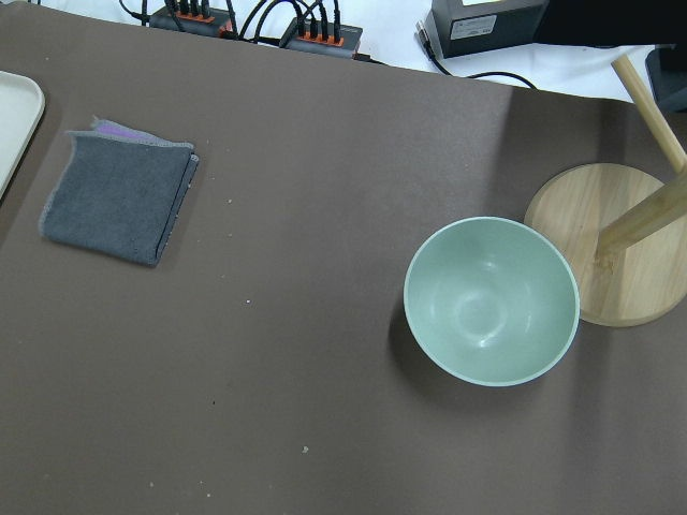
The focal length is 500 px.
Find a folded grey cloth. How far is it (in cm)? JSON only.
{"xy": [120, 199], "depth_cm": 48.3}
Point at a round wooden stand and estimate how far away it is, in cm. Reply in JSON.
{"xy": [607, 241], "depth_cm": 42.5}
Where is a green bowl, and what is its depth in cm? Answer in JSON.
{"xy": [492, 300], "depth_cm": 43.3}
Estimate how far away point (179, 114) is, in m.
0.52
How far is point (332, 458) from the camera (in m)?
0.42
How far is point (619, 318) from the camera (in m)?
0.42
